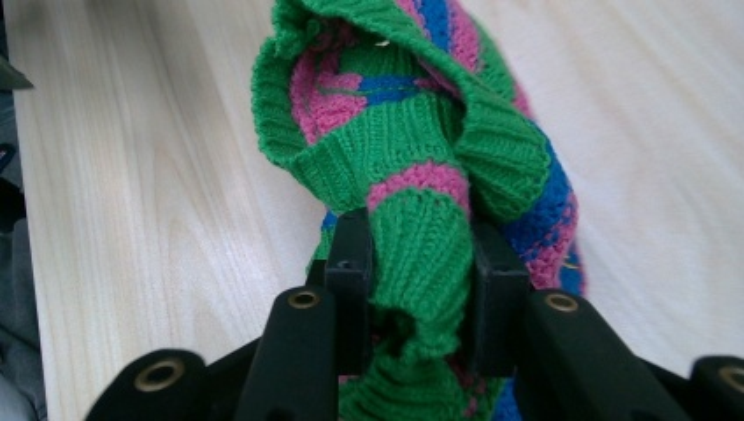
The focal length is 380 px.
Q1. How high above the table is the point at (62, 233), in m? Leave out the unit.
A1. 0.00

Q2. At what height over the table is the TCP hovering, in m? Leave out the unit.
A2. 0.04

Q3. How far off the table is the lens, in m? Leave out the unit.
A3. 0.15

